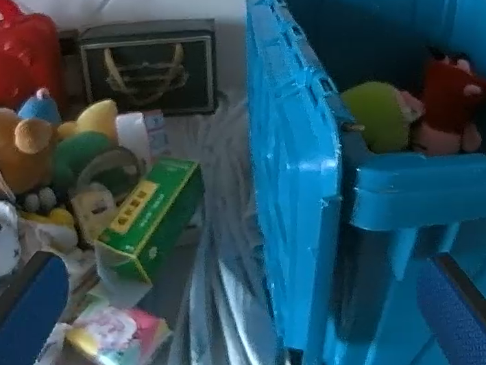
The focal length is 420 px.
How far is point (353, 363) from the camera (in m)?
0.28
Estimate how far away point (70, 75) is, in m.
0.82
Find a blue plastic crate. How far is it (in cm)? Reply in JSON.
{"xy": [321, 29], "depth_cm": 68.1}
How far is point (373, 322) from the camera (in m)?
0.24
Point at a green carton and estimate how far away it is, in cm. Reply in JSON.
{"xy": [134, 243], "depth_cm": 40.1}
